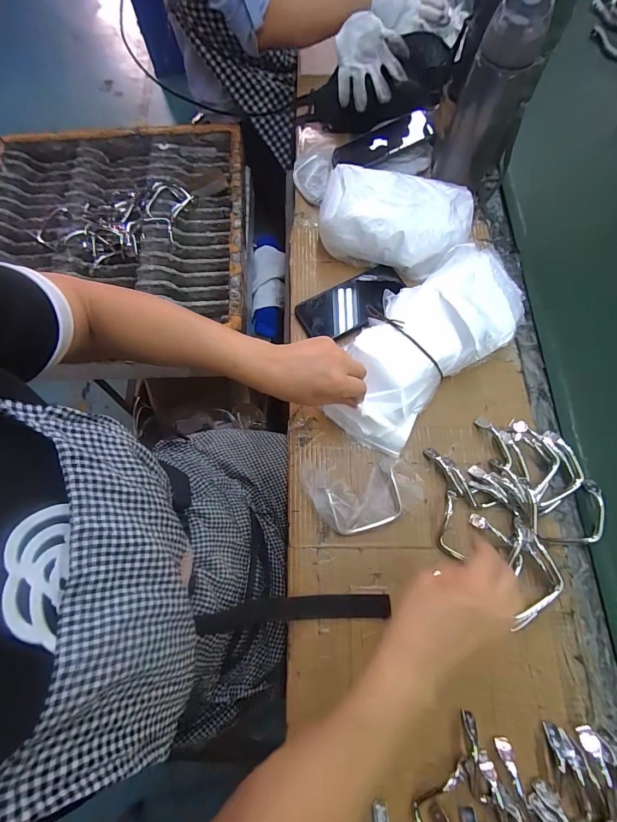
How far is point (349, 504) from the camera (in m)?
0.416
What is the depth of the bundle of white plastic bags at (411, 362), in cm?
46.9
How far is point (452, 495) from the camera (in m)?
0.436
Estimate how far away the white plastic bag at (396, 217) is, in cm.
53.9
